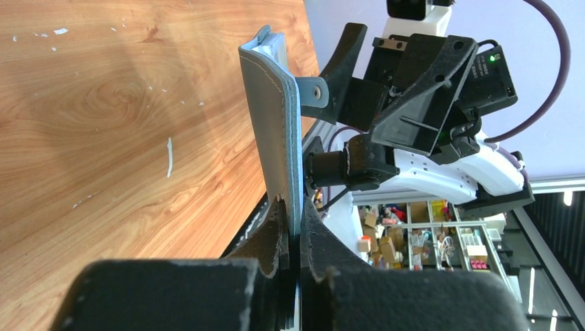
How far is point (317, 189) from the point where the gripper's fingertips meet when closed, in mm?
438

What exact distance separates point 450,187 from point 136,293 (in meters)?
0.563

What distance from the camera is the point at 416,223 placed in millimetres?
4593

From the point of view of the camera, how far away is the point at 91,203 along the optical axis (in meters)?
0.181

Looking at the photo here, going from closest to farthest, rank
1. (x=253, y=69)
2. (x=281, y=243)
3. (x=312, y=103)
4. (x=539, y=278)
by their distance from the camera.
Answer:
(x=281, y=243), (x=253, y=69), (x=312, y=103), (x=539, y=278)

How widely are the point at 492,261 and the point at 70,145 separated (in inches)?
197.28

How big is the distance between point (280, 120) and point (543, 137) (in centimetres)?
79.9

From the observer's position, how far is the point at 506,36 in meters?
0.617

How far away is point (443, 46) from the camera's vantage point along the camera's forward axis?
9.86 inches

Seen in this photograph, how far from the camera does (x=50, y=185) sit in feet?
0.531

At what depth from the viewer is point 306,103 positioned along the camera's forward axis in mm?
258

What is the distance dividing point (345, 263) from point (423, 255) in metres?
4.823

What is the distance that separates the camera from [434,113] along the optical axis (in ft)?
0.836

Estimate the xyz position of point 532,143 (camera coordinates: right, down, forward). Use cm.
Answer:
(54.5, -5.9, 68.4)

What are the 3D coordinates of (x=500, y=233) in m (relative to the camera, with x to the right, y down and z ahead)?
(2.959, 0.950, 4.314)

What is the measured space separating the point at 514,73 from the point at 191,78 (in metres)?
0.684

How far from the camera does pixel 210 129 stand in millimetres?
300

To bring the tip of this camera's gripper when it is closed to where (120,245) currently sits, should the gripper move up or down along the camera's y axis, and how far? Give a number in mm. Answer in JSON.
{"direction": "down", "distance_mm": 34}

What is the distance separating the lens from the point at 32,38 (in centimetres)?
16.2

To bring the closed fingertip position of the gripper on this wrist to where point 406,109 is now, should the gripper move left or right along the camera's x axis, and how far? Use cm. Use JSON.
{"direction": "right", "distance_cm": 8.7}

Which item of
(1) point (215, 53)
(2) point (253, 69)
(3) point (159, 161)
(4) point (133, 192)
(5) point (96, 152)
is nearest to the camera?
(2) point (253, 69)

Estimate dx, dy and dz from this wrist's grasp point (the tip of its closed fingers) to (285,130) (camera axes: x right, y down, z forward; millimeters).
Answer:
(-3, -31, -45)

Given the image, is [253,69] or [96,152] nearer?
[253,69]

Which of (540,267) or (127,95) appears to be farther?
(540,267)

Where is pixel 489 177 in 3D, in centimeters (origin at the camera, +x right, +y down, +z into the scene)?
(31.7, 1.5, 48.9)

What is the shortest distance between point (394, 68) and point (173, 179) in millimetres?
233

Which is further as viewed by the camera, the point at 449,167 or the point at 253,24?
the point at 449,167
